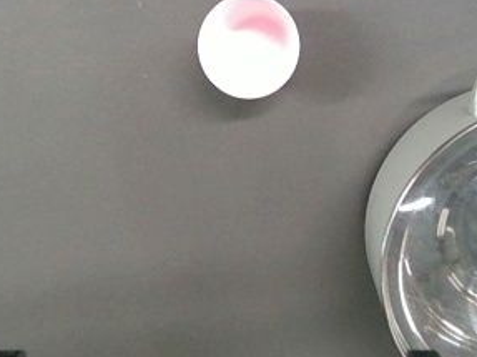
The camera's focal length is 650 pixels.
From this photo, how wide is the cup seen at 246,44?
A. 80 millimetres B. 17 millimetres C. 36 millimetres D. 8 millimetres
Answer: A
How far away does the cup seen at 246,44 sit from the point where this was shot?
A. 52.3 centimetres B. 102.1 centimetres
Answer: A
